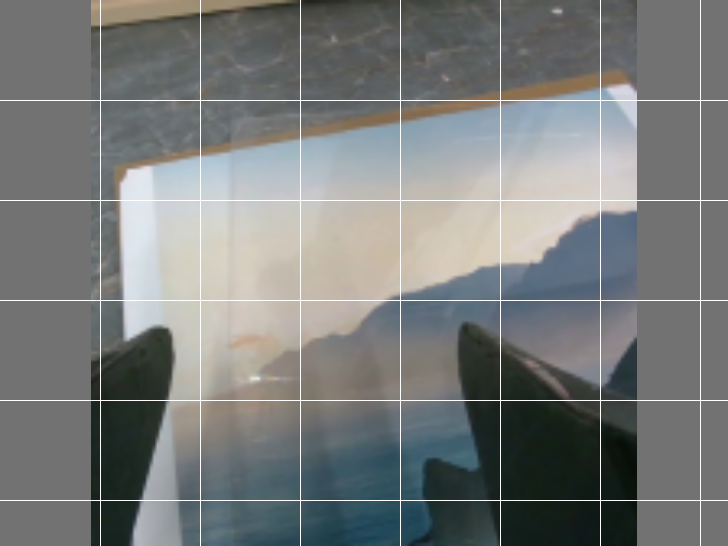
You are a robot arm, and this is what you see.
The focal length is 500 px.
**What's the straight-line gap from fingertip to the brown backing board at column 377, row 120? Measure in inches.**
About 6.9 in from the brown backing board at column 377, row 120.

